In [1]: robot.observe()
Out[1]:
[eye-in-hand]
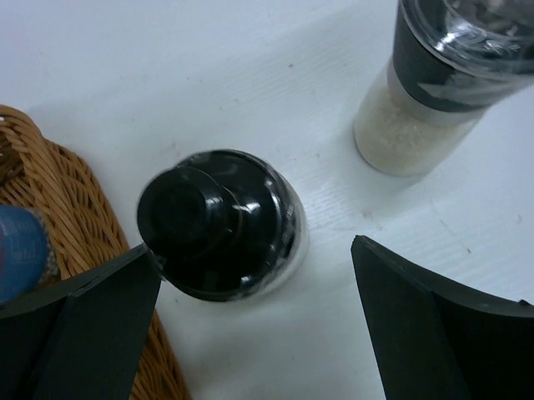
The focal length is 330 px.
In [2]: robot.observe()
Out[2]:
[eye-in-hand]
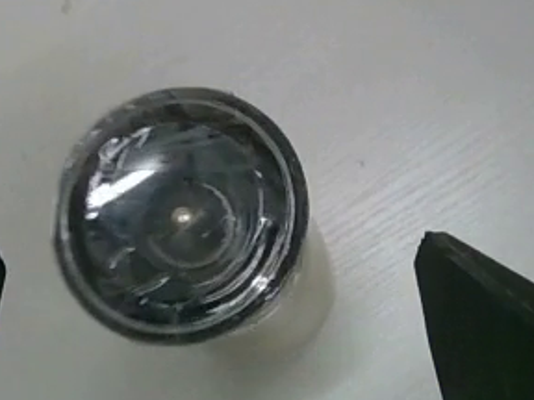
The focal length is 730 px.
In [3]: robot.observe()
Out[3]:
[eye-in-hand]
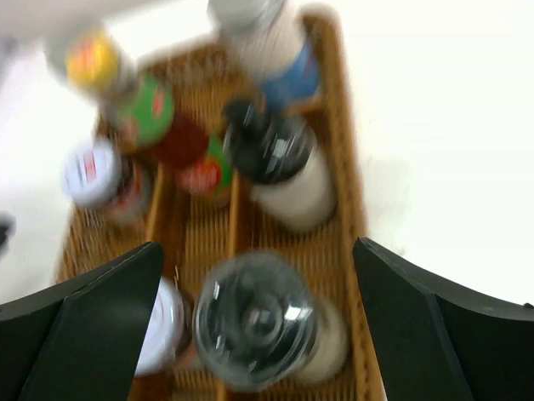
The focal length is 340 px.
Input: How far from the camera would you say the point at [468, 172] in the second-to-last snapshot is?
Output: 29.8 cm.
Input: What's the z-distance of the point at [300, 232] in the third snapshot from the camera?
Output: 30.9 cm.
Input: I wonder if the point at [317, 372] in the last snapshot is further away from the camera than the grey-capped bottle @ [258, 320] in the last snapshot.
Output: Yes.
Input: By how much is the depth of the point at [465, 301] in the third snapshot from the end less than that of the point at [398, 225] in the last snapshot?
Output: 21.9 cm.
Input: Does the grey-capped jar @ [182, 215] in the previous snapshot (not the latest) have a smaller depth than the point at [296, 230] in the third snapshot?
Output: Yes.
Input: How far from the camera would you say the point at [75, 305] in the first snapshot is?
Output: 8.1 cm.
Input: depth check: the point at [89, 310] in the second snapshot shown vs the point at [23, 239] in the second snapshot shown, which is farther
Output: The point at [23, 239] in the second snapshot shown.
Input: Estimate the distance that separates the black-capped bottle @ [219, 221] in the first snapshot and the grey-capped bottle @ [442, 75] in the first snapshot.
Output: 8.5 cm.
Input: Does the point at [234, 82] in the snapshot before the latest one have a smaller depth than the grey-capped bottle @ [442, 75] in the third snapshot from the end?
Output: No.
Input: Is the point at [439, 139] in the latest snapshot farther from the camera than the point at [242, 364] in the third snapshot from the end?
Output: Yes.
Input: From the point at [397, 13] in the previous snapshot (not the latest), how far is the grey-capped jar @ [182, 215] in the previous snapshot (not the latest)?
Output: 18.7 cm.
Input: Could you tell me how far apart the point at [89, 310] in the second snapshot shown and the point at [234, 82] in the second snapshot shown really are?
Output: 17.1 cm.
